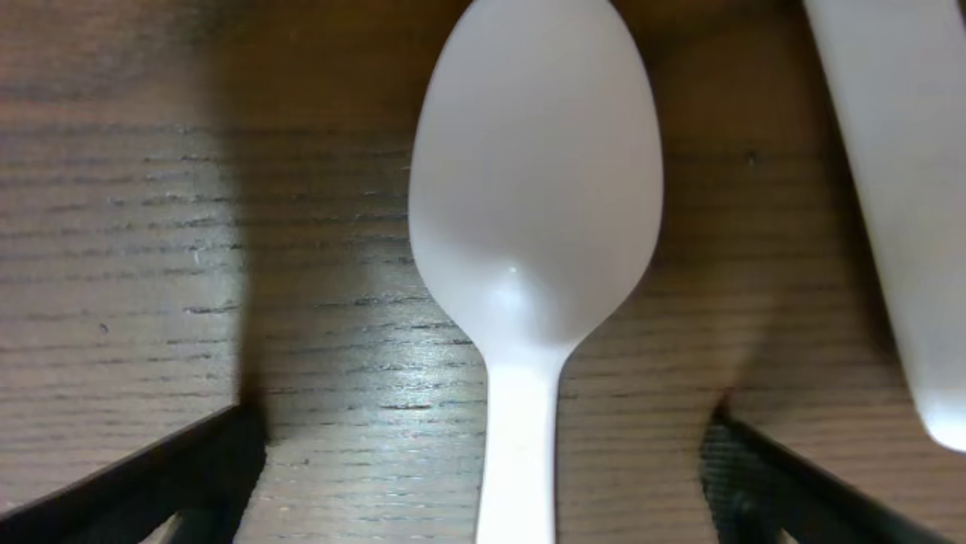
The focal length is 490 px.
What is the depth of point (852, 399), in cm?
9.0
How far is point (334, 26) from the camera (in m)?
0.06
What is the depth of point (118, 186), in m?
0.07
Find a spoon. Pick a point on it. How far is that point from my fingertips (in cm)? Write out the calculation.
Where the fingertips would meet: pixel (477, 450), depth: about 9.5 cm
Spoon: pixel (535, 182), depth: about 6.2 cm
Ahead = object depth - fingertip depth = 6.2 - 9.5 = -3.3 cm
Right of the fingertips: about 0.7 cm
Down from the fingertips: about -4.6 cm
Distance = sqrt(ahead^2 + right^2 + down^2) = sqrt((-3.3)^2 + 0.7^2 + (-4.6)^2) = 5.7 cm
